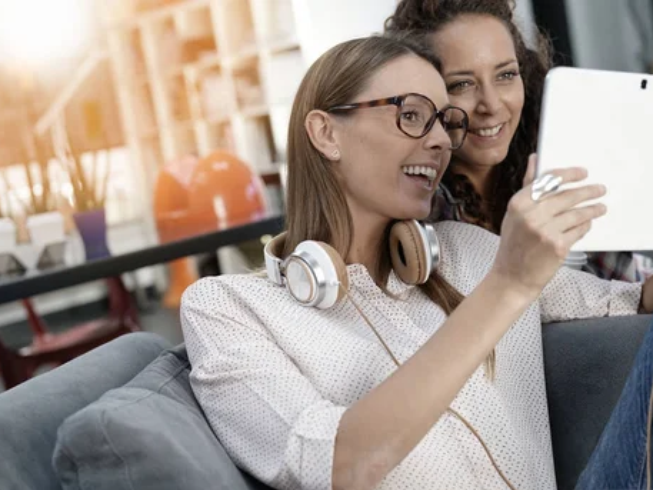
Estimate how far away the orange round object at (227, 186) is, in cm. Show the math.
Endpoints: (220, 150), (220, 228)
True size ≈ 26.1 cm
Size in the image = 228 − 150 = 78 px
Focal length ≈ 930 px
Depth = focal length × true size / size in the image = 930 × 26.1 / 78 = 311.2 cm
